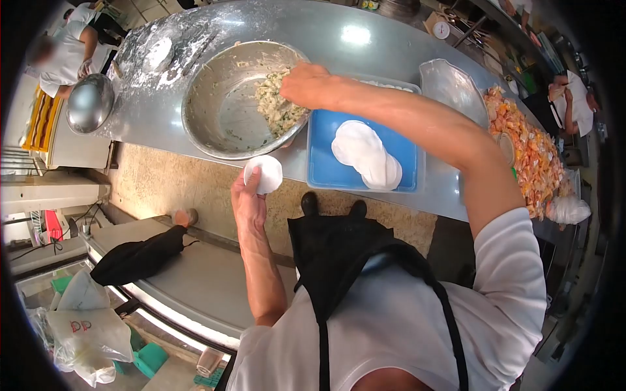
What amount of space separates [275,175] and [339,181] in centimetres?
16.9

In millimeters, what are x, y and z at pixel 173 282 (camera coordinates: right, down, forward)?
(-670, 471, 768)

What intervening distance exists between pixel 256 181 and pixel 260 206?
53 mm

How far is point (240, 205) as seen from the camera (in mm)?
360

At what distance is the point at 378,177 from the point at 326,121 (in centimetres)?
18.8

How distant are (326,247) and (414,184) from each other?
0.282 m

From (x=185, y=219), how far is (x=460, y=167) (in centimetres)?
155.5

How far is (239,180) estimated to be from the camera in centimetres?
39.0

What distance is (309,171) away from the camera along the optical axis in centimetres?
49.0

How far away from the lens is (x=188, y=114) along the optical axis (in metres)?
0.408

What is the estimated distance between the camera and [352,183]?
19.01 inches

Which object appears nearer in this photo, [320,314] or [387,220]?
[320,314]

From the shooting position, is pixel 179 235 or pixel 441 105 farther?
pixel 179 235

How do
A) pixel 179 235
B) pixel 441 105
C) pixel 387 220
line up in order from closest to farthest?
pixel 441 105, pixel 179 235, pixel 387 220

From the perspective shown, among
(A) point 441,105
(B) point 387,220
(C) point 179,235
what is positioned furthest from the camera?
(B) point 387,220

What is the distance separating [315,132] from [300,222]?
0.385 m

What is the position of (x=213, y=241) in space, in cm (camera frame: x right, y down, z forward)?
(-64.2, 36.0, 125.2)

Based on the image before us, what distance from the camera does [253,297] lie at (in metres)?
0.376

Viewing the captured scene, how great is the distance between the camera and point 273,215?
1.401m

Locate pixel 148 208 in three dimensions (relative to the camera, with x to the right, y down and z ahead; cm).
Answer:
(-154.0, 18.8, 150.7)

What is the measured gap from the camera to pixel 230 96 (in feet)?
1.736

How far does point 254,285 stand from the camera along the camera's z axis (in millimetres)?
376
